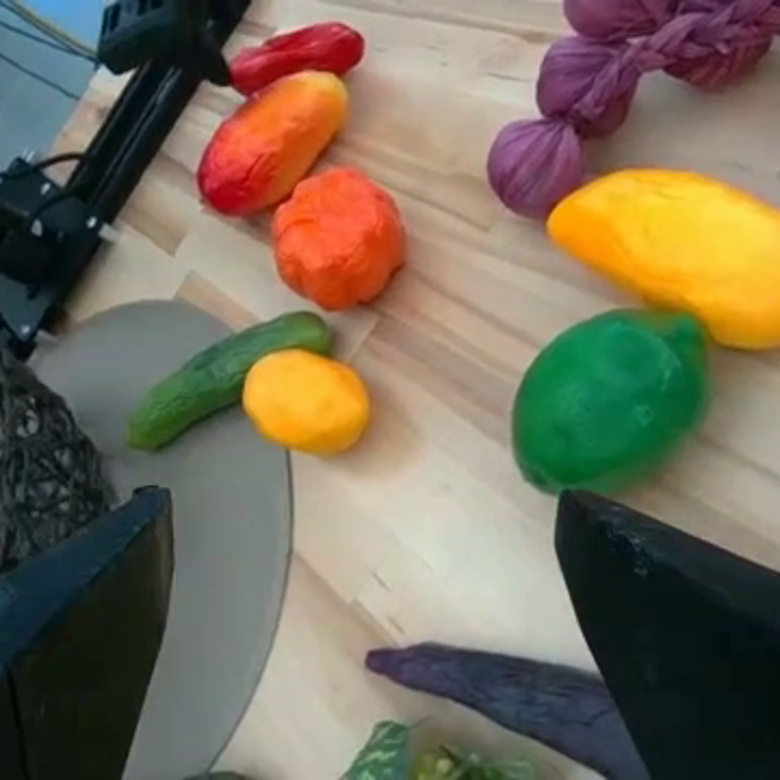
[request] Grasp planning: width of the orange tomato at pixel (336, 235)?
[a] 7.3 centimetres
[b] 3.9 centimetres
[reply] a
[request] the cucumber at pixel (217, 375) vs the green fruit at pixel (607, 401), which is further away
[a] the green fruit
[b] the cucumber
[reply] b
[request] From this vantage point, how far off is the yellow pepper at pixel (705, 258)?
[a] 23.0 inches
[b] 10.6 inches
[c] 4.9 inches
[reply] b
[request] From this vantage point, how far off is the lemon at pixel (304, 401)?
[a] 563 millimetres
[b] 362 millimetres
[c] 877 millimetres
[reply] b
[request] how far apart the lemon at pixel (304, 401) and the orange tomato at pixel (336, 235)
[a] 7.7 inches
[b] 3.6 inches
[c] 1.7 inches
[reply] b
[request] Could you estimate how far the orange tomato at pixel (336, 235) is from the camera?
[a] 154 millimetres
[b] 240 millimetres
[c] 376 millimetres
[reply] c
